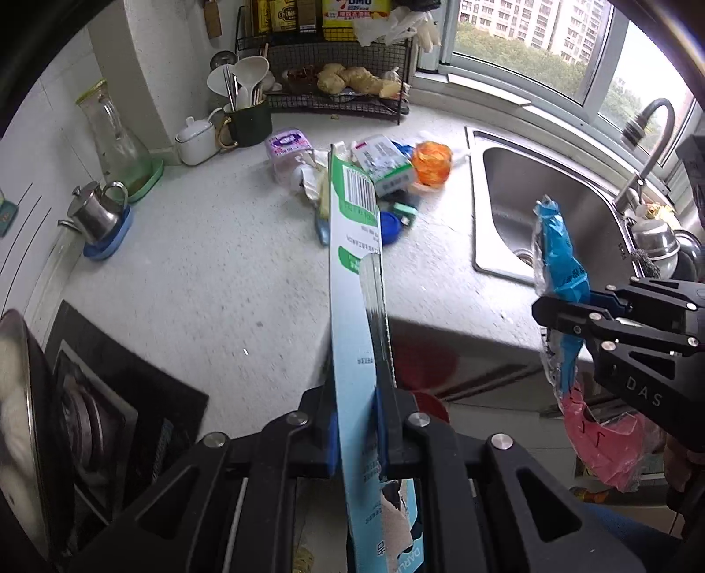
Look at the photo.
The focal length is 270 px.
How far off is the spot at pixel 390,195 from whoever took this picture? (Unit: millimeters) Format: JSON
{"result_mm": 339}
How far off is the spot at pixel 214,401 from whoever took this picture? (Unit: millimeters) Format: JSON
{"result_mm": 234}
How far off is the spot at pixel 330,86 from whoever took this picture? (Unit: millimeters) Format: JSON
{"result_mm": 405}
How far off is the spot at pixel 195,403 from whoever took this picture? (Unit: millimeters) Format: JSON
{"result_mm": 228}
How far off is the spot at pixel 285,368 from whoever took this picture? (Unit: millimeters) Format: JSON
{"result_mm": 255}
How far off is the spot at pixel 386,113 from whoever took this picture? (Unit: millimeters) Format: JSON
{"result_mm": 455}
